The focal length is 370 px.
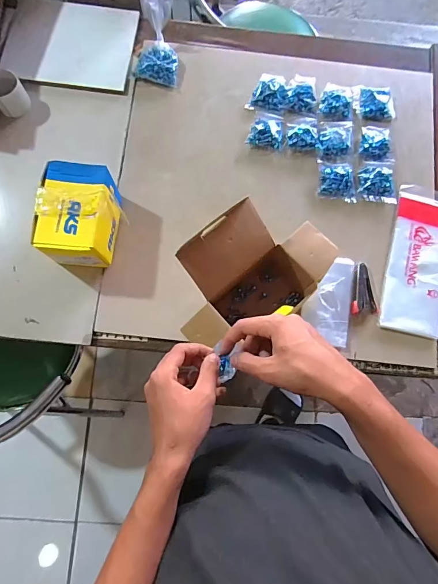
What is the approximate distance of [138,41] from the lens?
76.4 cm

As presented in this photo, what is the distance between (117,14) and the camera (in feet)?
2.548

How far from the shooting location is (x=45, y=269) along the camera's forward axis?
0.646 metres

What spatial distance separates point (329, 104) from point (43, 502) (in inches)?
72.63

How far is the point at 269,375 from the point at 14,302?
1.613ft

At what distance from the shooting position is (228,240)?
532 millimetres

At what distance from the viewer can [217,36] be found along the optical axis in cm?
78.7

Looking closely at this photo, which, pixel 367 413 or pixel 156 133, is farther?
pixel 156 133

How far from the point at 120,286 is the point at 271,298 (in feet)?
0.889

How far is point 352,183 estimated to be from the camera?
2.268 ft

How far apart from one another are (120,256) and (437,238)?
0.582m

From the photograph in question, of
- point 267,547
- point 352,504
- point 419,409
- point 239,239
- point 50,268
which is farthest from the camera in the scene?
point 419,409

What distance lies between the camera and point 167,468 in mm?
372

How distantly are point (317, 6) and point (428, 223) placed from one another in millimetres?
1912

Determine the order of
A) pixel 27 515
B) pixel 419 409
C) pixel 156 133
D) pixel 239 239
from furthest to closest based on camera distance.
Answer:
1. pixel 27 515
2. pixel 419 409
3. pixel 156 133
4. pixel 239 239

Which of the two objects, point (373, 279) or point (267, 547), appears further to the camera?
point (373, 279)

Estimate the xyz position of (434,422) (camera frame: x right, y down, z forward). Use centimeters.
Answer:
(80.3, 48.6, 137.4)

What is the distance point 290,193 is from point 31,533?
5.635ft

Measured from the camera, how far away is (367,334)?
65.6 cm

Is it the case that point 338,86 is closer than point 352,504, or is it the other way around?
point 352,504

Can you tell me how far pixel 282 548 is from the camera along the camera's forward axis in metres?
0.278

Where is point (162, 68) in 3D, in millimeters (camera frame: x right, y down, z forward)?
(-112, -438, 723)

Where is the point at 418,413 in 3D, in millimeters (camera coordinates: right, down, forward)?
(737, 446, 1363)
